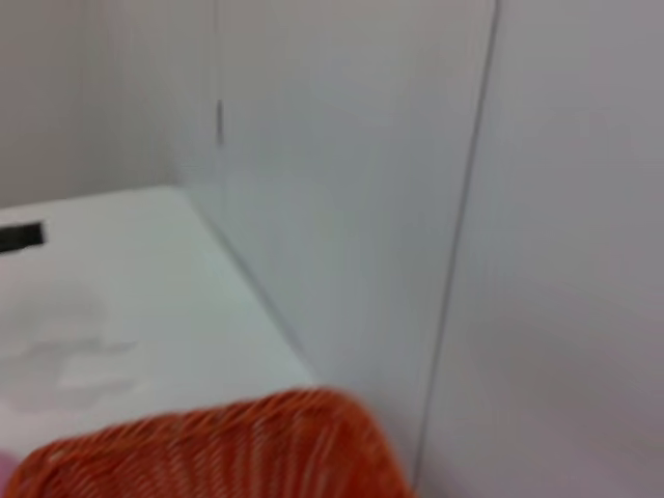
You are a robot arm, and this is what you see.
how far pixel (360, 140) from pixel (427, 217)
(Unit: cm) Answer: I get 8.1 centimetres.
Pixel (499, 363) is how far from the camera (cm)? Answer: The depth is 32.5 centimetres.
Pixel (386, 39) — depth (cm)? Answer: Roughly 36.6 centimetres from the viewpoint.
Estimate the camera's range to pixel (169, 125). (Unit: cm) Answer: 77.1 centimetres or so.
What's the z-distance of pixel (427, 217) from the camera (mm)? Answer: About 357 millimetres from the camera.
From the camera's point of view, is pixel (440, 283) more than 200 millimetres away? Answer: yes
